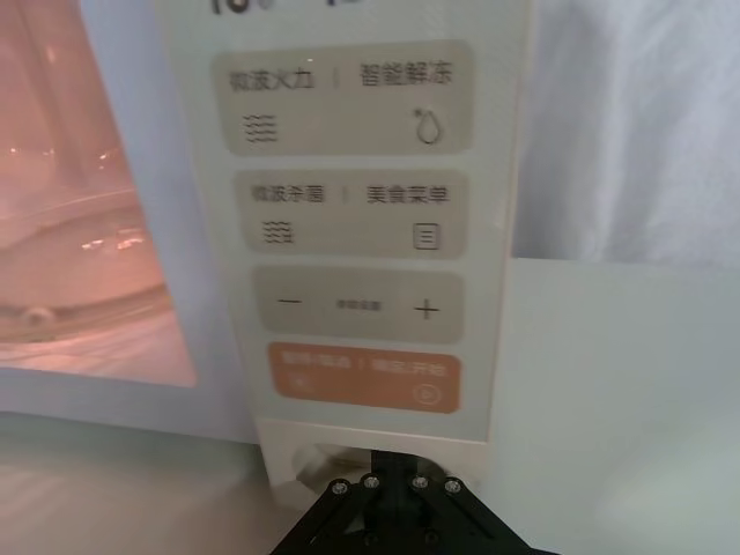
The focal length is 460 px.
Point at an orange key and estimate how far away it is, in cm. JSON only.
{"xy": [364, 377], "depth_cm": 13.7}
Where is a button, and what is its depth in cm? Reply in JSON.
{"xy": [303, 460], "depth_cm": 16.4}
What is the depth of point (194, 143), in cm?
11.1
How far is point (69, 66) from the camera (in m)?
0.41
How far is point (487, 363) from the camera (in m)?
0.13
